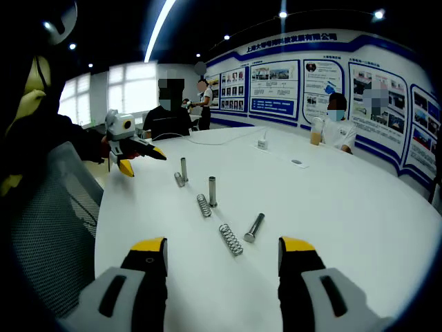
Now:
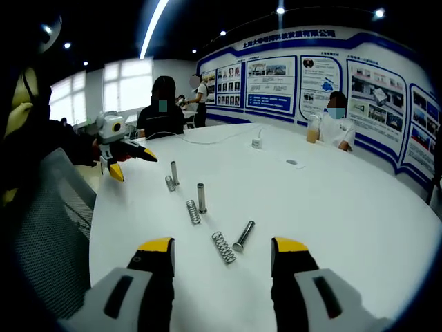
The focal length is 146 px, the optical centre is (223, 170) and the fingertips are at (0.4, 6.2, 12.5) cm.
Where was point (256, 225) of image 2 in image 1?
[265, 218]
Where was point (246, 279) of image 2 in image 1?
[254, 273]
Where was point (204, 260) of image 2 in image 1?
[214, 251]
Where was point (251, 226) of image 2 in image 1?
[261, 218]
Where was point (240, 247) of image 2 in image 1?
[252, 237]
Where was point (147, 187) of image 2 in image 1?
[155, 183]
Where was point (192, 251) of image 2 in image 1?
[201, 243]
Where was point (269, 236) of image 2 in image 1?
[277, 236]
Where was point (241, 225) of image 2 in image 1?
[252, 218]
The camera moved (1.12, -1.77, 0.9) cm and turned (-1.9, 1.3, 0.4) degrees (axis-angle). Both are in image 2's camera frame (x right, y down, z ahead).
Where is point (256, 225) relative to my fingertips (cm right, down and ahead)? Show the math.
In image 1: (265, 218)
Lens distortion: small
Corrected for the turn = (265, 218) rotated by (1.9, -1.3, -0.4) degrees = (261, 212)
Shift in y = 212 − 225 = -13 px
Pixels from centre = 212 − 170 = 42 px
Depth = (focal length × move down − pixels from centre × move ahead) ÷ shift = (146 × (-1.77) − 42 × 0.9) ÷ (-13) = (-258.42 − 37.8) ÷ (-13) = -296.22 ÷ (-13) = 22.8 cm
Right of the camera ≈ 5.5 cm
Down from the camera ≈ 9.1 cm
From the fingertips = (right, down, depth) − fingertips = (5.5, 9.1, 22.8) − (0.4, 6.2, 12.5) = (5.1, 2.9, 10.3) cm
Between the fingers? no
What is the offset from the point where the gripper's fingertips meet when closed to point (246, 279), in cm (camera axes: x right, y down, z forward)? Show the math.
In image 1: (254, 273)
Lens distortion: too large to triangulate
Estimated depth ≈ 14.4 cm
Right of the camera ≈ 2.9 cm
Down from the camera ≈ 13.6 cm
From the fingertips = (right, down, depth) − fingertips = (2.9, 13.6, 14.4) − (0.4, 6.2, 12.5) = (2.5, 7.4, 1.9) cm
Between the fingers? no
